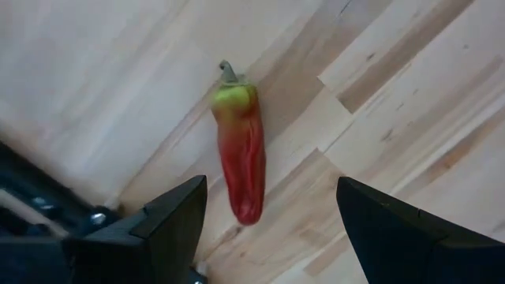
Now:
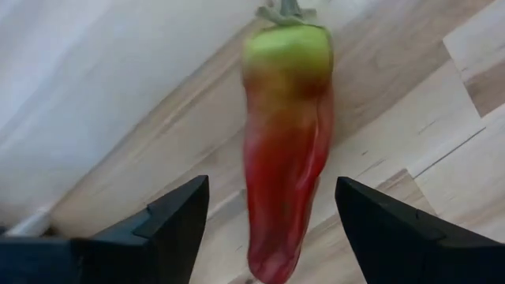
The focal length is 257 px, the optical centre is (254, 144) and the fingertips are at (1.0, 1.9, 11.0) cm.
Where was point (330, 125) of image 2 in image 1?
[260, 129]
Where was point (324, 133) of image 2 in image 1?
[258, 133]
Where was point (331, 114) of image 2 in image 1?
[259, 124]
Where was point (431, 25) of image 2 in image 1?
[309, 71]
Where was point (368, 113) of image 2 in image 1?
[288, 120]
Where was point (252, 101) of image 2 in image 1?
[218, 123]
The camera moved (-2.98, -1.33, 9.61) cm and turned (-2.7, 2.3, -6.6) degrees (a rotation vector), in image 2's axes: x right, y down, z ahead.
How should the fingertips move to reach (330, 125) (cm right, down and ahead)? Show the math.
Same point in image 1: (260, 129)
Lens distortion: small
With the camera's turn undone = (260, 129) rotated by (2.7, -2.3, 6.6) degrees = (252, 117)
Disparity in x = 252 - 330 = -78 px
Pixels from centre = 252 - 254 = -2 px
Depth = (focal length · move right - pixels from centre · move ahead) / disparity = (257 · (-2.98) - (-2) · 9.61) / (-78) = (-765.86 - (-19.22)) / (-78) = -746.64 / (-78) = 9.6 cm
Right of the camera = (x - centre x) · depth / focal length = (330 - 254) · 9.6 / 257 = 2.8 cm
Down from the camera = (y - centre y) · depth / focal length = (125 - 144) · 9.6 / 257 = -0.7 cm
From the fingertips = (right, down, depth) - fingertips = (2.8, -0.7, 9.6) - (1.0, 1.9, 11.0) = (1.8, -2.6, -1.4) cm
Between the fingers? no
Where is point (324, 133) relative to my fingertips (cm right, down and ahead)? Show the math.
Same point in image 1: (258, 133)
Lens distortion: small
With the camera's turn undone = (258, 133) rotated by (2.7, -2.3, 6.6) degrees = (250, 121)
Disparity in x = 250 - 324 = -74 px
Pixels from centre = 250 - 254 = -4 px
Depth = (focal length · move right - pixels from centre · move ahead) / disparity = (257 · (-2.98) - (-4) · 9.61) / (-74) = (-765.86 - (-38.44)) / (-74) = -727.42 / (-74) = 9.8 cm
Right of the camera = (x - centre x) · depth / focal length = (324 - 254) · 9.8 / 257 = 2.7 cm
Down from the camera = (y - centre y) · depth / focal length = (133 - 144) · 9.8 / 257 = -0.4 cm
From the fingertips = (right, down, depth) - fingertips = (2.7, -0.4, 9.8) - (1.0, 1.9, 11.0) = (1.7, -2.3, -1.2) cm
Between the fingers? no
